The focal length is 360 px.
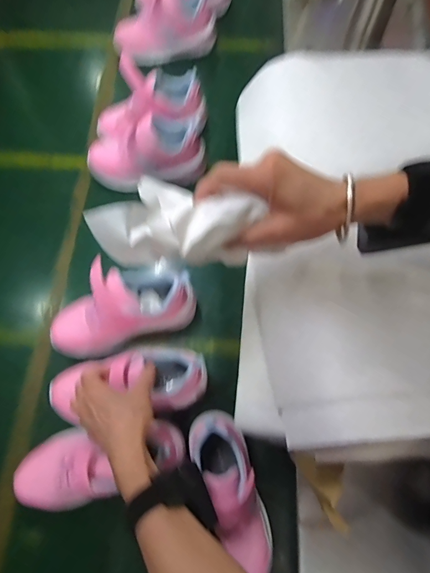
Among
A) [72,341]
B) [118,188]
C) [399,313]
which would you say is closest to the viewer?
[399,313]

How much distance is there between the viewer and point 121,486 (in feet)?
1.034

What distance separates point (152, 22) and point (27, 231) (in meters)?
0.488

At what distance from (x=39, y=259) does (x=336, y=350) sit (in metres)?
0.612

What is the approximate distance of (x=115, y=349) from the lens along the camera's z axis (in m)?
0.536

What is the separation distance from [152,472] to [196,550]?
0.079m

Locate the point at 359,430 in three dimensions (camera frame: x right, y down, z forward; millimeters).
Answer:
(133, 134, 320)

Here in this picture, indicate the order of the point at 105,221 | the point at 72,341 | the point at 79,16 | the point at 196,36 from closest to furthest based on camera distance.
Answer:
the point at 105,221
the point at 72,341
the point at 196,36
the point at 79,16

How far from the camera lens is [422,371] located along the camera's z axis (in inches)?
13.73

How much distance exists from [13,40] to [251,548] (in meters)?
1.076

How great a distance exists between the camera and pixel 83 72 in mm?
1090

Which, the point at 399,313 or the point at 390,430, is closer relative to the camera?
the point at 390,430

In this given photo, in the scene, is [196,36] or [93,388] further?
[196,36]

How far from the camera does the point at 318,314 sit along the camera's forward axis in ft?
1.252

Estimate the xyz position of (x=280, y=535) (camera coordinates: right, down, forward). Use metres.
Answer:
(0.084, 0.321, 0.433)

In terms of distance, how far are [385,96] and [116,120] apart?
0.459 m

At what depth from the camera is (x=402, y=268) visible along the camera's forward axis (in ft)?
1.299

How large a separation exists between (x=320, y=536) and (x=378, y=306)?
299mm

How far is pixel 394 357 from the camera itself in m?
0.356

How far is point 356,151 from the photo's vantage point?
0.626 metres

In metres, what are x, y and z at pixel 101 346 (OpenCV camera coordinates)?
(-0.169, 0.092, 0.521)

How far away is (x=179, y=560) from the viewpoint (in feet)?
0.839

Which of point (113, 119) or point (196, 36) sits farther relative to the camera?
point (196, 36)
